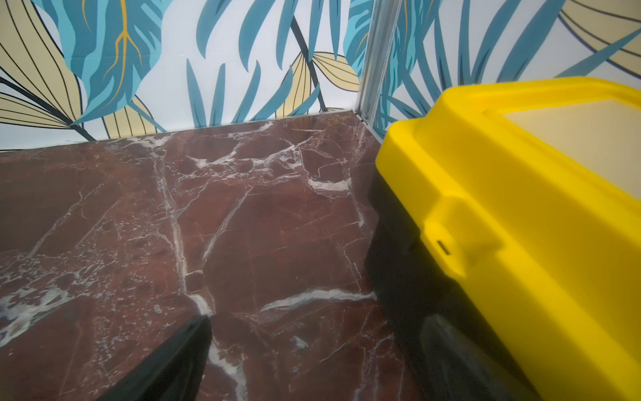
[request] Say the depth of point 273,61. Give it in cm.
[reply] 41.9 cm
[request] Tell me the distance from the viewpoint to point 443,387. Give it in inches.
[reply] 3.3 in
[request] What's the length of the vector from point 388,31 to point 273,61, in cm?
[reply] 22.2 cm
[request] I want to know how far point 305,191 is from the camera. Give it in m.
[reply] 0.322 m
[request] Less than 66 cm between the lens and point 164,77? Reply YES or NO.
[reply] YES
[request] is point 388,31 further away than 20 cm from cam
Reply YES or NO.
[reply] YES
